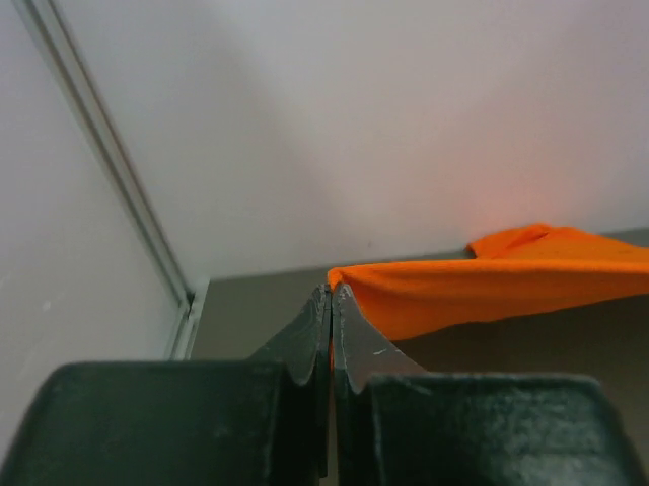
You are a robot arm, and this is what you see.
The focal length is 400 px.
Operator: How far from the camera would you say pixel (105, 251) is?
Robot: roughly 521 millimeters
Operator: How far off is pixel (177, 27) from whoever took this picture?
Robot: roughly 460 millimeters
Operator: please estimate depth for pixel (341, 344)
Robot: roughly 88 millimeters
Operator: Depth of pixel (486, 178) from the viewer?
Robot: roughly 609 millimeters
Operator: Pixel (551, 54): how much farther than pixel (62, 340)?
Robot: roughly 72 millimeters
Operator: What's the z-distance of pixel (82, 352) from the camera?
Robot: roughly 459 millimeters
